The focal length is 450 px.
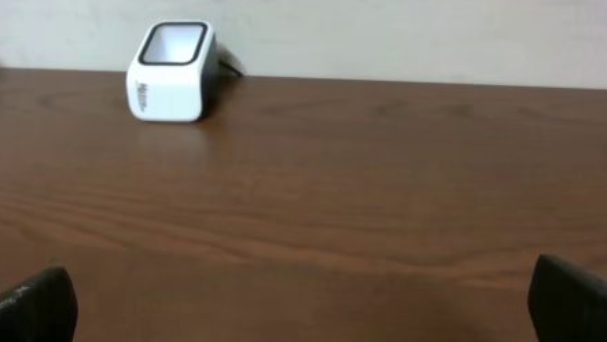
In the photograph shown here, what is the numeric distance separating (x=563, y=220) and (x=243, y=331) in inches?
10.24

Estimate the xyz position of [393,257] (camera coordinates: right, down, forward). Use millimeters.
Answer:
(65, 62, 329)

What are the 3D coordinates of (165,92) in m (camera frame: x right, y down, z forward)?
(-0.154, -0.087, 0.489)

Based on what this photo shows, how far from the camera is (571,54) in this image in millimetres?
534

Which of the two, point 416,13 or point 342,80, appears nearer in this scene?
point 416,13

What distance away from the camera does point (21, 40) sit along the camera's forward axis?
64.4cm

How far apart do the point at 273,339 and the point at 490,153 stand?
0.936 ft

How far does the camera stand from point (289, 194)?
0.395m

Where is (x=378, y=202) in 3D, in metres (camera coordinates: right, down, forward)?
(0.063, 0.026, 0.382)

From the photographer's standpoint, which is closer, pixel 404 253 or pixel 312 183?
pixel 404 253

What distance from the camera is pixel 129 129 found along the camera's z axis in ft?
1.644

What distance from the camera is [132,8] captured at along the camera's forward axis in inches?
23.11

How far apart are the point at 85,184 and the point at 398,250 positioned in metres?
0.290

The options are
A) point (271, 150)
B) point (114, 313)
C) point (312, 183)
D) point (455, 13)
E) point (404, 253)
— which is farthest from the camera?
point (455, 13)

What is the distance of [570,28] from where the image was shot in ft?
1.694

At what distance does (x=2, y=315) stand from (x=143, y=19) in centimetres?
59.3

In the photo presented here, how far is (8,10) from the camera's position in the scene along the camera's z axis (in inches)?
24.34

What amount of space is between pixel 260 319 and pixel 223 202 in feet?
0.415

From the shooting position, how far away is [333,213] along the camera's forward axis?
372 mm

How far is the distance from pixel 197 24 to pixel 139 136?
0.510ft

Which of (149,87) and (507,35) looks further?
(507,35)

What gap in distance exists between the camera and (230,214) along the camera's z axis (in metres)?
0.374

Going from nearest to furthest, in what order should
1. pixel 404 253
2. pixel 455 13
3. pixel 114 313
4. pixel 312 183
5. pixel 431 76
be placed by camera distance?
1. pixel 114 313
2. pixel 404 253
3. pixel 312 183
4. pixel 455 13
5. pixel 431 76
